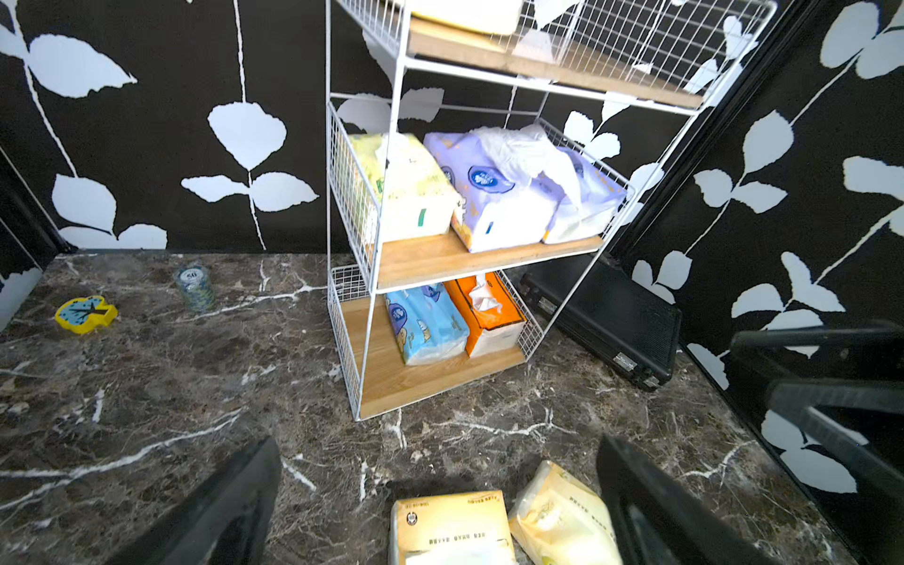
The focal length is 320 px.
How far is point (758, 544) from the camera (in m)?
0.441
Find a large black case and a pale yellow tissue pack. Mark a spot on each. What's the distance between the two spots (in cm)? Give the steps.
Large black case: pixel (617, 318), depth ~ 60.0 cm
Pale yellow tissue pack: pixel (450, 528), depth ~ 32.6 cm
Gap in the image plane ~ 36.1 cm
Depth gap = 60.0 - 32.6 = 27.4 cm
Straight-line distance = sqrt(gap in the image plane**2 + depth gap**2) = sqrt(36.1**2 + 27.4**2) = 45.3 cm
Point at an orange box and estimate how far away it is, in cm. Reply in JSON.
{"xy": [494, 326], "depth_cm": 49.4}
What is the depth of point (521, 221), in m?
0.314
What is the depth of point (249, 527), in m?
0.074
